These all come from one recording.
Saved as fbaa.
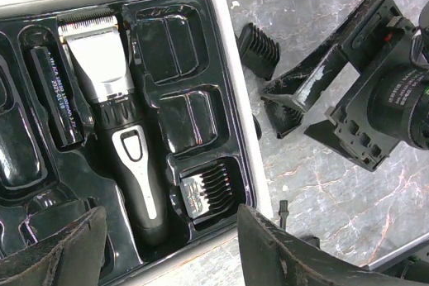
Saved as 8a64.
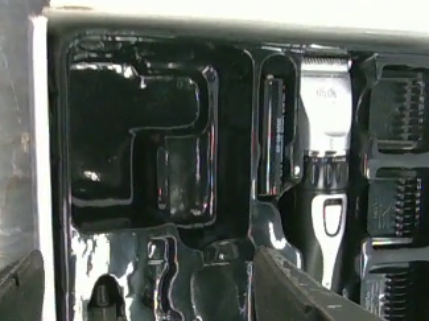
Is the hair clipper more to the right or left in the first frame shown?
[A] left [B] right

A

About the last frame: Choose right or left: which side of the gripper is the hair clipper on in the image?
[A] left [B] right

B

